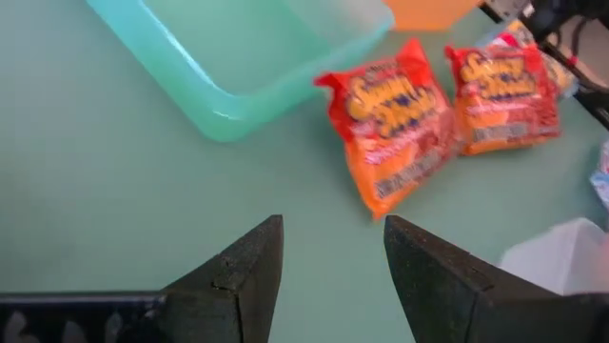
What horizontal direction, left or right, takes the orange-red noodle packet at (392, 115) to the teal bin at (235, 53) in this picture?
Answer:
Left.
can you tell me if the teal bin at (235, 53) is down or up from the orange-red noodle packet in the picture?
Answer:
Up.
